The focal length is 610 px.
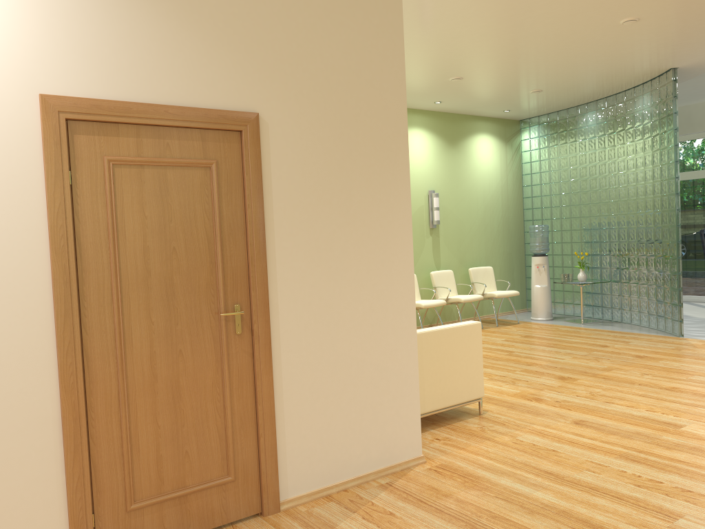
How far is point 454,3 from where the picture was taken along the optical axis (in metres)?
5.07

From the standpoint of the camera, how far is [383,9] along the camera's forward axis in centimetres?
368

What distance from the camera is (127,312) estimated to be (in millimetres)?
2825

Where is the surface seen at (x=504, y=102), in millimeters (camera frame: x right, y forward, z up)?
(2268, 9079, 2411)

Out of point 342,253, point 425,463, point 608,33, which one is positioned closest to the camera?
point 342,253

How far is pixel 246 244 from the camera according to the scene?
3174mm

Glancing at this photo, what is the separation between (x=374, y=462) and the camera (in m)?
3.66

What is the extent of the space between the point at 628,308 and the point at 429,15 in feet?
18.5

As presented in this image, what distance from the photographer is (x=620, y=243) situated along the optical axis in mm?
8965

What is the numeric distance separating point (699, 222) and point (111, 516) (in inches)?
435

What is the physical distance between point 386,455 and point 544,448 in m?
1.10

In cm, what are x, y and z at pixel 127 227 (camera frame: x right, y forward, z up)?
(-104, 282, 17)

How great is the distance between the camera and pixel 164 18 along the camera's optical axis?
2.91 metres

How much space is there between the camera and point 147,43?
113 inches

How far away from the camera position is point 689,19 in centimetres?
577

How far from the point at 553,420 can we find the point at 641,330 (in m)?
4.40

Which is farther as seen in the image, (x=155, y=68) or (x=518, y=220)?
(x=518, y=220)

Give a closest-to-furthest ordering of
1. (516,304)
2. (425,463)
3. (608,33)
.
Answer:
(425,463)
(608,33)
(516,304)

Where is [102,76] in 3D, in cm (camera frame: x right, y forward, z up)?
(-112, 275, 85)

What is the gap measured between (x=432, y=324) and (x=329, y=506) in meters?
6.33

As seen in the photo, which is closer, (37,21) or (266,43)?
(37,21)

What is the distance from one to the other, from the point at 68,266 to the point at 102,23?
1102 mm

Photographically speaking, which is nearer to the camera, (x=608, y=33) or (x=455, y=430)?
(x=455, y=430)
